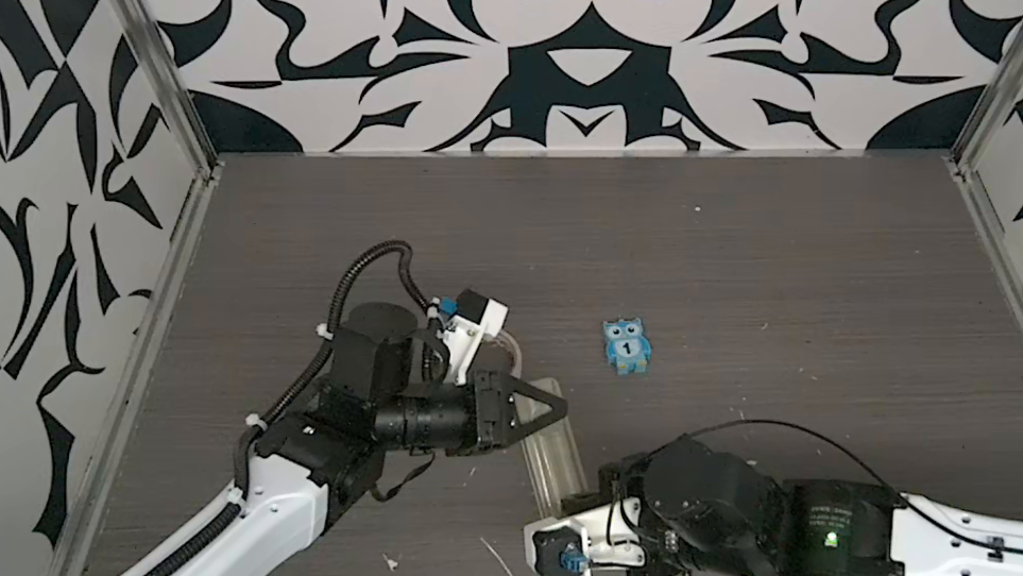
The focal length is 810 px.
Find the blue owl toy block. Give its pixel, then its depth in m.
(627, 342), 1.004 m
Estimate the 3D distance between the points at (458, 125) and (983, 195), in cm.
81.8
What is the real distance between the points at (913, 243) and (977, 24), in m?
0.312
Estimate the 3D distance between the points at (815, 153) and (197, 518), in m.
1.038
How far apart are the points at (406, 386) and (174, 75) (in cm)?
72.3
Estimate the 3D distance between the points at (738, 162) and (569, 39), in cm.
34.6
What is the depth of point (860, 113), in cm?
122.1
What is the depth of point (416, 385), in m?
0.684
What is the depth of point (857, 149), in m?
1.273
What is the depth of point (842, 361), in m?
1.029
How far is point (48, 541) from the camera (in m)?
0.906
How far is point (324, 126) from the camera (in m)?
1.230
